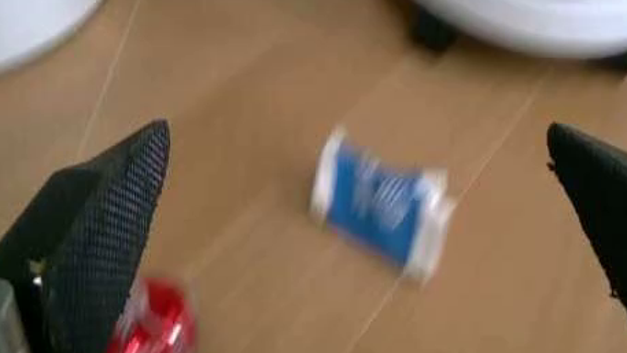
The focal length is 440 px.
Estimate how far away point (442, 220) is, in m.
0.390
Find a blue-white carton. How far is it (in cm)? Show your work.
Pixel: (380, 203)
Opposite edges: (314, 178), (446, 232)
Apparent size = sqrt((446 - 314)**2 + (232 - 178)**2) = 143 px
True size ~ 12.4 cm
Distance from the camera = focal length * true size / apparent size = 440 * 12.4 / 143 = 38.2 cm
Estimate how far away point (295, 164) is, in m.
0.477
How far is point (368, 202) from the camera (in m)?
0.401
